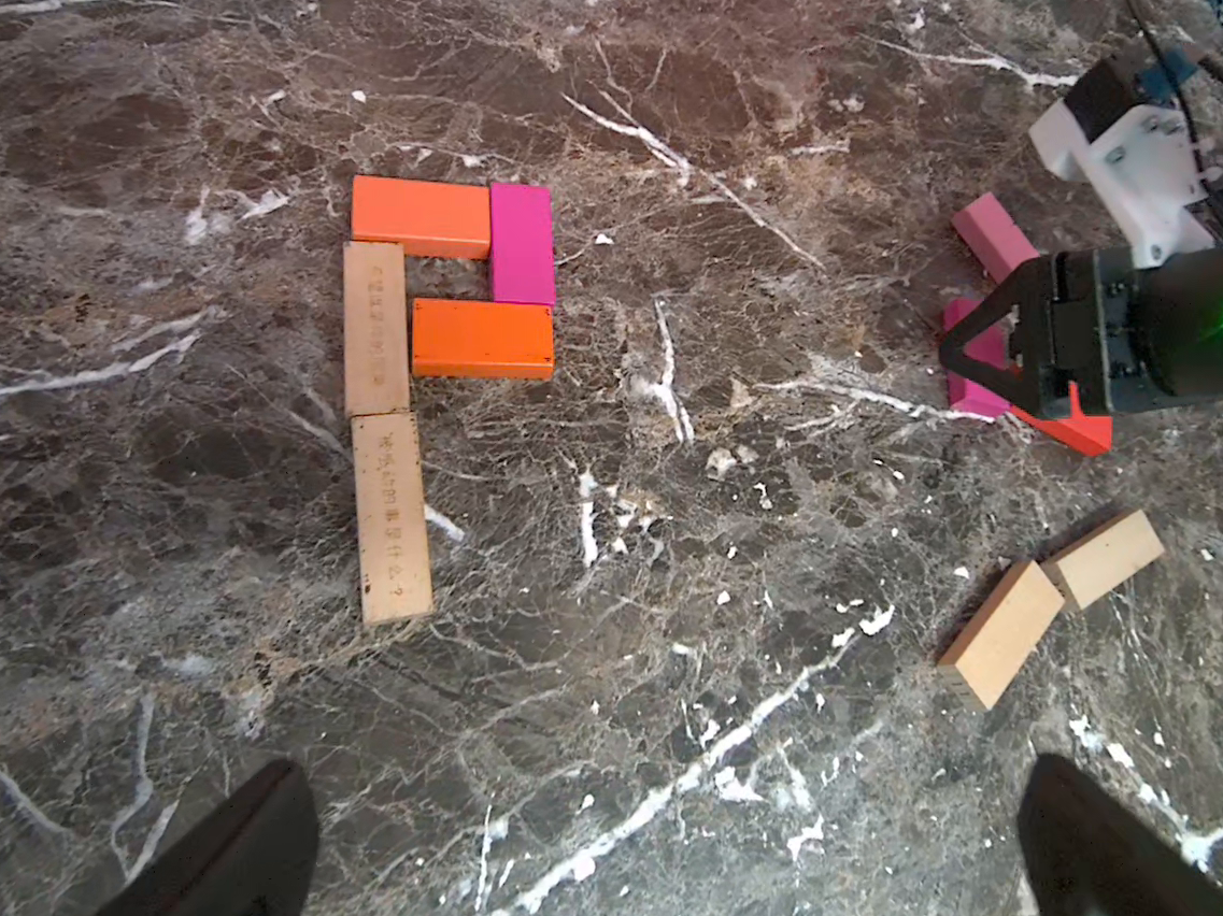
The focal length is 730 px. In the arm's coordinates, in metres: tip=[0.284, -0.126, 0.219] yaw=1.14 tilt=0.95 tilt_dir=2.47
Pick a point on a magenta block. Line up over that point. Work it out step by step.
Magenta block: at (524, 249)
Spot straight below the gripper: (489, 768)
Gap right in the image ~ -0.006 m (measured parallel to the ground, though from here the point appears right of the landing spot)
Gap up in the image ~ 0.204 m
Image right, in the arm's axes = (cos(yaw), sin(yaw)) = (cos(1.14), sin(1.14)) = (0.418, 0.909)
Image up, in the arm's axes = (-sin(yaw), cos(yaw)) = (-0.909, 0.418)
Move = gap right * image right + gap up * image up = -0.006 * (0.418, 0.909) + 0.204 * (-0.909, 0.418) = (-0.188, 0.080) m
Target = tip + move = (0.284, -0.126) + (-0.188, 0.080) = (0.096, -0.046) m
Distance to move = sqrt((-0.188)**2 + 0.080**2) = 0.204 m
Lined up before the move (within 0.02 m)? 0.204 >= 0.02, so no
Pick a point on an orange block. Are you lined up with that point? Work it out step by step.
Orange block: at (431, 218)
Spot straight below the gripper: (489, 768)
Gap right in the image ~ -0.047 m
Gap up in the image ~ 0.211 m
Image right, in the arm's axes = (cos(yaw), sin(yaw)) = (cos(1.14), sin(1.14)) = (0.418, 0.909)
Image up, in the arm's axes = (-sin(yaw), cos(yaw)) = (-0.909, 0.418)
Move = gap right * image right + gap up * image up = -0.047 * (0.418, 0.909) + 0.211 * (-0.909, 0.418) = (-0.211, 0.045) m
Target = tip + move = (0.284, -0.126) + (-0.211, 0.045) = (0.073, -0.081) m
Distance to move = sqrt((-0.211)**2 + 0.045**2) = 0.216 m
Lined up (within 0.02 m)? 0.216 >= 0.02, so no
